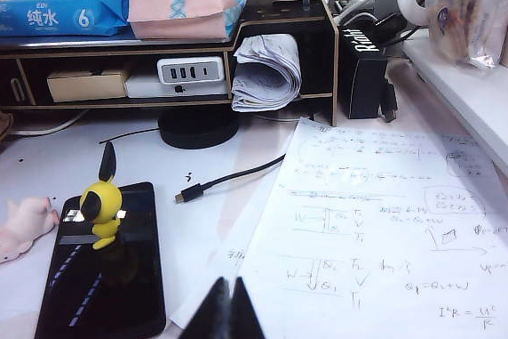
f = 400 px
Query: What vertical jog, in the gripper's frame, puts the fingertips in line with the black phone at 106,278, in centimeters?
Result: down: 16.5 cm
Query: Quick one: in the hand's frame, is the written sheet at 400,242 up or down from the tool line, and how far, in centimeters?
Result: down: 16.6 cm
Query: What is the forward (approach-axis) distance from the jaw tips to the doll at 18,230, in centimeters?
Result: 17.0 cm
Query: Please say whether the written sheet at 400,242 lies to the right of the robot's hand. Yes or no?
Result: yes
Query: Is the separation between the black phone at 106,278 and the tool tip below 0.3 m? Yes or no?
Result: yes
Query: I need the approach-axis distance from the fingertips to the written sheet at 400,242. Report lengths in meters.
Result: 0.166 m
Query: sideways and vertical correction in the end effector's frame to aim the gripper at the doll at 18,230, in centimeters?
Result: left: 20.0 cm, then down: 16.4 cm
